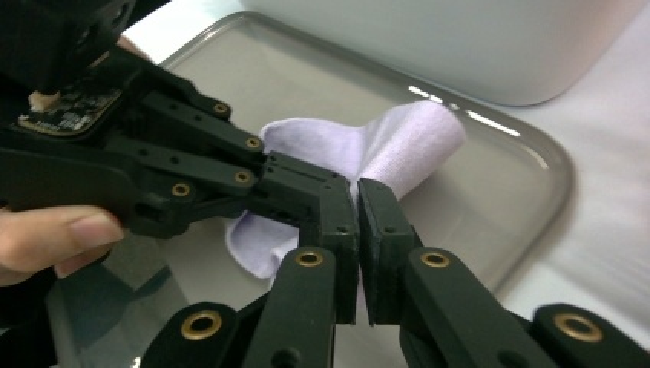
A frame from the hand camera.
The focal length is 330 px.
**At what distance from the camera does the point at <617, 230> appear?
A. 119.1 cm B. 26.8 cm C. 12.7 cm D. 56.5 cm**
C

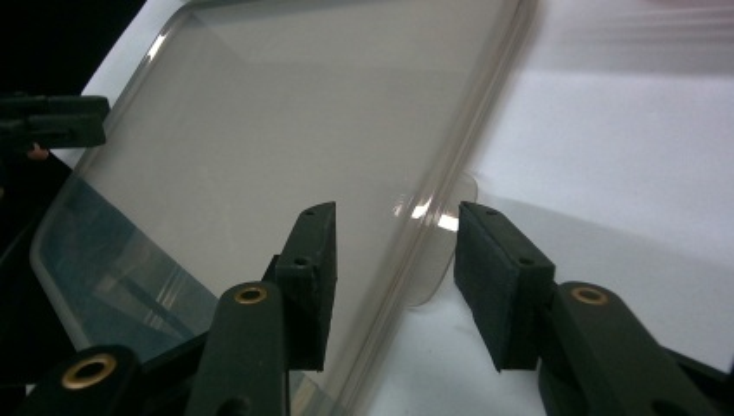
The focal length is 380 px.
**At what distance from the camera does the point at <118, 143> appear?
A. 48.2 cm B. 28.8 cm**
B

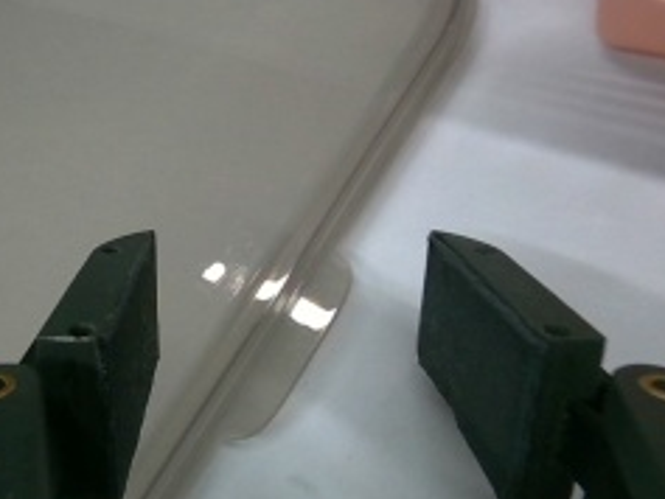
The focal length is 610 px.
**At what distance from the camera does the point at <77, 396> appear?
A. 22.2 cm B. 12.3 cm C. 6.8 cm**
C

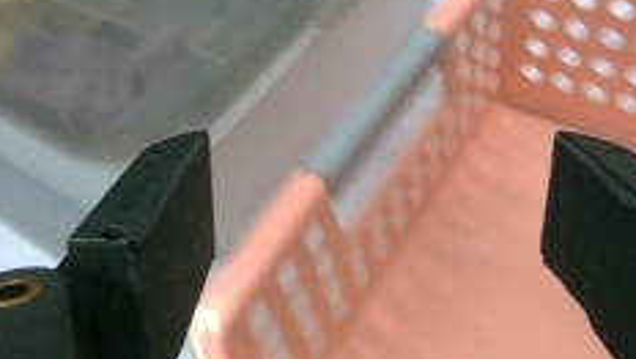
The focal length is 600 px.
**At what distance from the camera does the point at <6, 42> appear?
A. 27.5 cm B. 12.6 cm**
A

